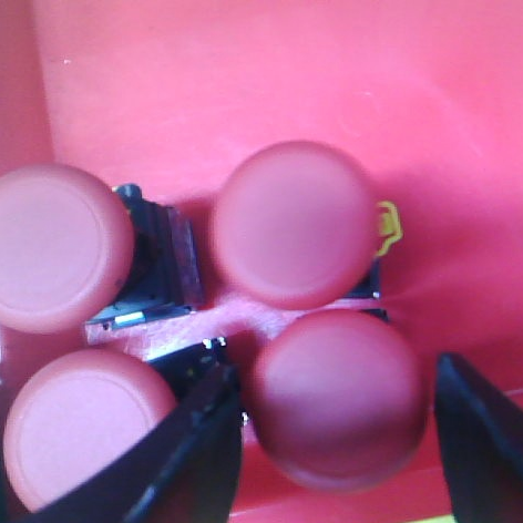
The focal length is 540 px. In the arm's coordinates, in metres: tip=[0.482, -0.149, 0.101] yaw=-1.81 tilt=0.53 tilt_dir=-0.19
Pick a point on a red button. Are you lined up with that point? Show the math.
Red button: at (341, 399)
Spot straight below the gripper: (345, 402)
Error right in the picture ≈ 0.000 m
Error up in the picture ≈ 0.001 m
Picture right, in the arm's axes = (cos(yaw), sin(yaw)) = (cos(-1.81), sin(-1.81)) = (-0.237, -0.972)
Picture up, in the arm's axes = (-sin(yaw), cos(yaw)) = (0.972, -0.237)
Move = error right * picture right + error up * picture up = 0.000 * (-0.237, -0.972) + 0.001 * (0.972, -0.237) = (0.001, 0.000) m
Target = tip + move = (0.482, -0.149) + (0.001, 0.000) = (0.483, -0.149) m
Distance to move = sqrt(0.001^2 + 0.000^2) = 0.001 m
Lined up (within 0.02 m)? 0.001 < 0.02, so yes
